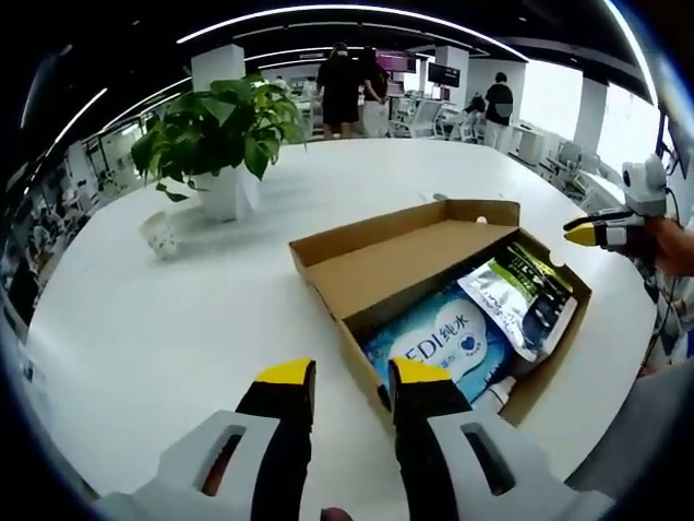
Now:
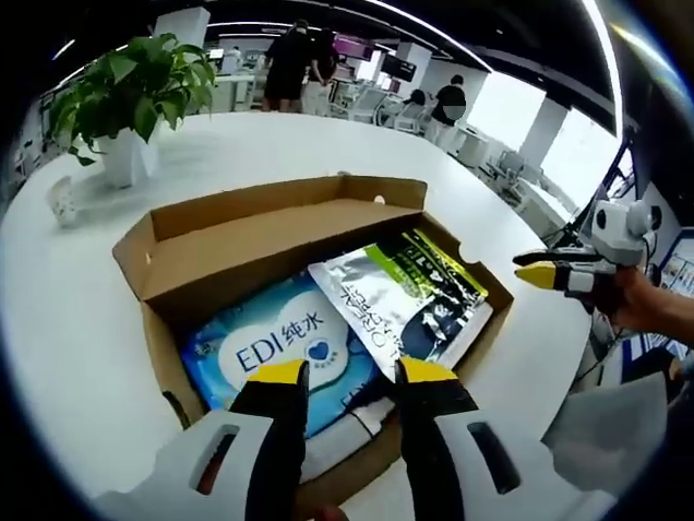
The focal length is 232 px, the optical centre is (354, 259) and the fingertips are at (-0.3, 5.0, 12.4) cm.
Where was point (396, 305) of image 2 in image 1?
[515, 303]
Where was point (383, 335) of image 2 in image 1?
[511, 325]
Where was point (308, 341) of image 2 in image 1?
[459, 337]
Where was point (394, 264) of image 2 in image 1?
[509, 274]
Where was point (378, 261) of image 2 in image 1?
[499, 272]
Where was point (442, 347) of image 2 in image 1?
[547, 333]
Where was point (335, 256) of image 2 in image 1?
[470, 271]
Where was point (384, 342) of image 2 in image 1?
[513, 330]
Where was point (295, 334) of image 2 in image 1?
[450, 333]
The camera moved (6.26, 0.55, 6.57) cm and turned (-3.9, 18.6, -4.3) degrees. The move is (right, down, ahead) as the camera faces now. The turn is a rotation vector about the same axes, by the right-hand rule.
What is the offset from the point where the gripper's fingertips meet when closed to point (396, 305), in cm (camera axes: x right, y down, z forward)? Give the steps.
Match in image 1: (515, 303)
Lens distortion: too large to triangulate
Depth ≈ 18.0 cm
Right of the camera = (x - centre x) * depth / focal length = (396 - 354) * 18.0 / 232 = 3.3 cm
Down from the camera = (y - centre y) * depth / focal length = (305 - 259) * 18.0 / 232 = 3.6 cm
Offset = (right, down, depth) - fingertips = (3.3, 3.6, 18.0) - (-0.3, 5.0, 12.4) = (3.6, -1.4, 5.6) cm
Between the fingers? no
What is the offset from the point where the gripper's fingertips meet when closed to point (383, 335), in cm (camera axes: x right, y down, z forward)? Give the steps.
Match in image 1: (511, 325)
Lens distortion: too large to triangulate
Depth ≈ 15.9 cm
Right of the camera ≈ 2.1 cm
Down from the camera ≈ 5.5 cm
Offset = (right, down, depth) - fingertips = (2.1, 5.5, 15.9) - (-0.3, 5.0, 12.4) = (2.4, 0.5, 3.5) cm
Between the fingers? no
